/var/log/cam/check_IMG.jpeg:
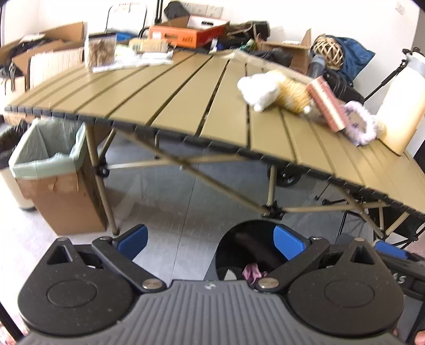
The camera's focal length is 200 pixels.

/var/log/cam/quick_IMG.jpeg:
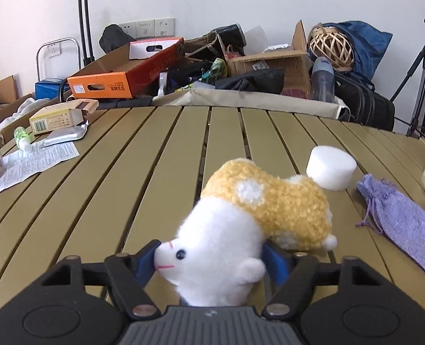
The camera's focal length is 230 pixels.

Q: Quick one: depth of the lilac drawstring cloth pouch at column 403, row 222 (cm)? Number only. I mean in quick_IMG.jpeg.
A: 19.1
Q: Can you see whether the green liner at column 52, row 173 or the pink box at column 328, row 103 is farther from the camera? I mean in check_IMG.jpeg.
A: green liner
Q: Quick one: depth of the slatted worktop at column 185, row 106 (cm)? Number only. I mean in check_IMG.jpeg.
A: 26.8
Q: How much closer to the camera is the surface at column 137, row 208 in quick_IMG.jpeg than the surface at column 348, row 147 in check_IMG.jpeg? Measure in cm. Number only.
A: 7.3
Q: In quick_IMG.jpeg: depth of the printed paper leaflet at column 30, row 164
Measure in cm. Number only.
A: 28.6
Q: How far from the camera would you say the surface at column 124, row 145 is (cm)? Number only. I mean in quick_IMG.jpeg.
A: 33.6
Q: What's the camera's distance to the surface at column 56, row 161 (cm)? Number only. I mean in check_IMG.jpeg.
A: 34.5
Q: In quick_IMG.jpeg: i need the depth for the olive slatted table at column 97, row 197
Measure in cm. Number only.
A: 23.1
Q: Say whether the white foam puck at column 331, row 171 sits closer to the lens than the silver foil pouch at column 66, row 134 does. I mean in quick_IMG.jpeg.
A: Yes
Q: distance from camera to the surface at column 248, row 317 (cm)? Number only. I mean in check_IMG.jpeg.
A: 4.4
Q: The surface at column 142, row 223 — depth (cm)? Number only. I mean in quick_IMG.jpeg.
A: 20.2
